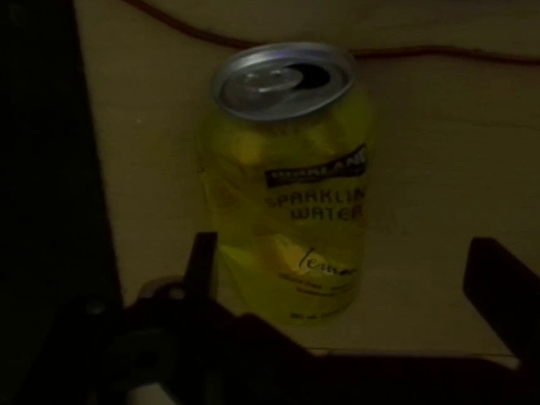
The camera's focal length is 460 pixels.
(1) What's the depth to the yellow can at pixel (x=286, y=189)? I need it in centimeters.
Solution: 17.0 centimeters
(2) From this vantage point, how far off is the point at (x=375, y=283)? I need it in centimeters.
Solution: 29.9 centimeters
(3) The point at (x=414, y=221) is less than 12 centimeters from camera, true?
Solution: no
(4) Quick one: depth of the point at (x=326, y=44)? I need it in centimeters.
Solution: 18.4 centimeters
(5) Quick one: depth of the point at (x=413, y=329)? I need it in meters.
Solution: 0.338 meters
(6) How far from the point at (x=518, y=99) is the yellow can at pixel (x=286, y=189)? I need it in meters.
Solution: 0.119 meters
